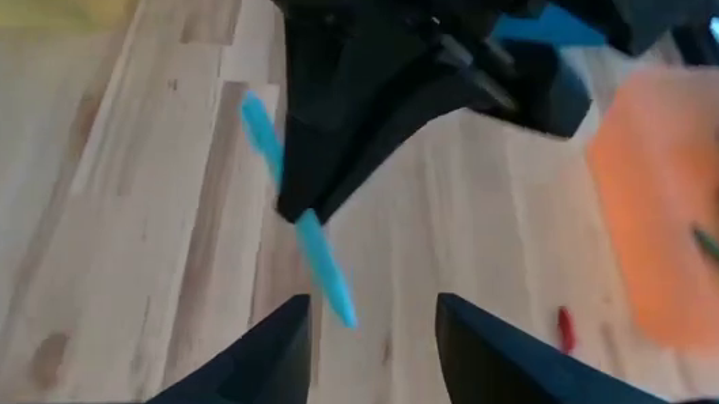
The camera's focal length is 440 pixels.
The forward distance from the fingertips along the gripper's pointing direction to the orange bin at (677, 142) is 26 cm.
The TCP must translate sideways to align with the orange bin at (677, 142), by 26 cm right.
